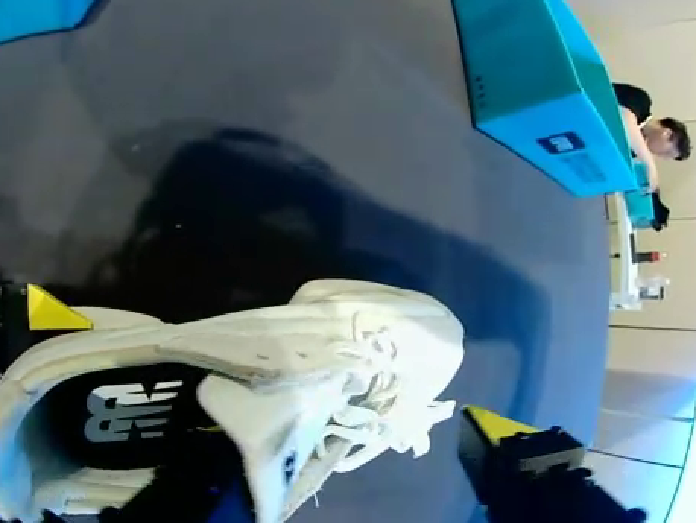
**I'm wondering how far the shoe at (325, 336) is from the spot at (502, 321). Reply in plain English.**
I'd say 0.284 m.

**Could you work out the distance between the spot at (363, 312) and the spot at (259, 196)? Reply in plain English.**
approx 0.105 m

**What distance separates the spot at (426, 269) from the camera? Reply in plain English.**
Roughly 0.275 m.

**If I'm looking through this camera, how far away is the shoe at (325, 336)? Reply in plain English.**
Maybe 0.129 m.

**Please tell me the depth of the spot at (184, 201) as seen from the camera. Reply in plain English.**
It's roughly 0.176 m from the lens.

**Is the gap between the camera and the spot at (347, 479) smaller than 0.1 m?**
No

**For my depth test, please say which of the spot at (332, 114) and the spot at (363, 312) is the farther object. Reply in plain English.**
Looks like the spot at (332, 114).

**does the spot at (502, 321) sit further than 0.4 m away from the lens**
No

